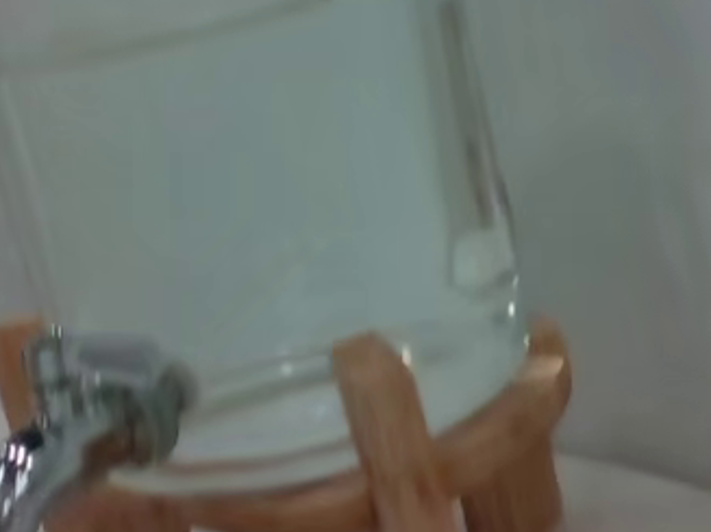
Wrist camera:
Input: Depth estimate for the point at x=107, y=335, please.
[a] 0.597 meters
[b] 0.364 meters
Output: [b] 0.364 meters
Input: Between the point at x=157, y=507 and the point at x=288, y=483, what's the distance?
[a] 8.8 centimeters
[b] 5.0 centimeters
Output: [b] 5.0 centimeters
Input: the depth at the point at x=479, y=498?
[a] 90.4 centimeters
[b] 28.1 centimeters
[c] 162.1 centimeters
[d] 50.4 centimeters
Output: [d] 50.4 centimeters
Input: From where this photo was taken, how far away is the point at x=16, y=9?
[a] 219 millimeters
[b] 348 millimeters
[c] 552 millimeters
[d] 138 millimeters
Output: [b] 348 millimeters
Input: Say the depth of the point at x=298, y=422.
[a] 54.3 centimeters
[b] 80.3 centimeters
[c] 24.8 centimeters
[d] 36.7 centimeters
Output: [d] 36.7 centimeters
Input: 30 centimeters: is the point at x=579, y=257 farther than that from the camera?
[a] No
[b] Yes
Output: [b] Yes
